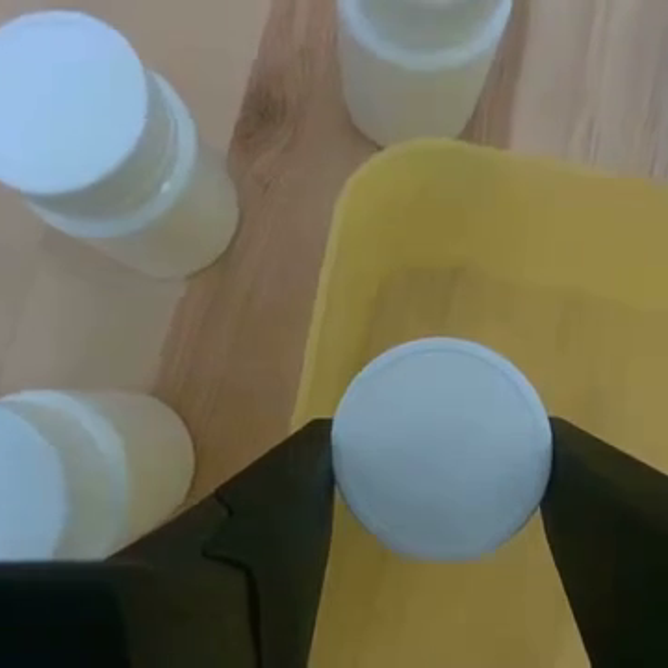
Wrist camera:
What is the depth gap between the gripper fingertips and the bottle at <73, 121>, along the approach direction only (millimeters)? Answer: about 19 millimeters
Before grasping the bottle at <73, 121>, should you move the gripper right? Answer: no
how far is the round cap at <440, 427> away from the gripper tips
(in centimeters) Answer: about 1.3 centimeters
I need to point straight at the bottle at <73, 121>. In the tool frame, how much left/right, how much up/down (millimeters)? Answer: left: 66 millimeters; up: 54 millimeters
